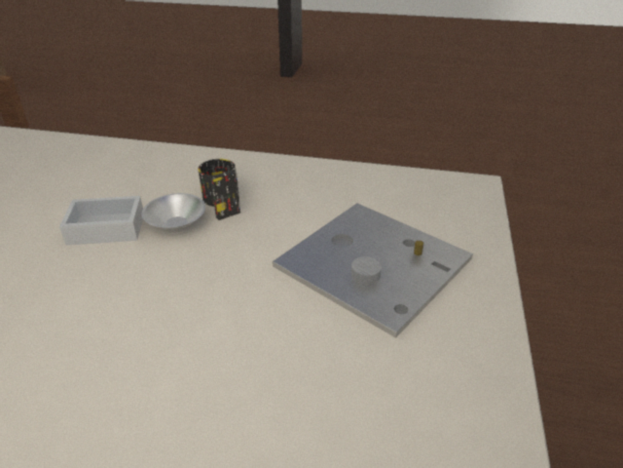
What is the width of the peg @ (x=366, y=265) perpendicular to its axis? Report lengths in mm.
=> 41
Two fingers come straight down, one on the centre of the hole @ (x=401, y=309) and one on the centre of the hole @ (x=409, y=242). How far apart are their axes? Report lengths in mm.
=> 146
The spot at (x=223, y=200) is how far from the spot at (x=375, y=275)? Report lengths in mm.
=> 287
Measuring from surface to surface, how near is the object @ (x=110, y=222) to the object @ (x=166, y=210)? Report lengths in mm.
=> 7
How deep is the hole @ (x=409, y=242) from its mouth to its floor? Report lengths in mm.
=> 7
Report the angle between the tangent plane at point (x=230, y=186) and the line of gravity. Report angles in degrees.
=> 0
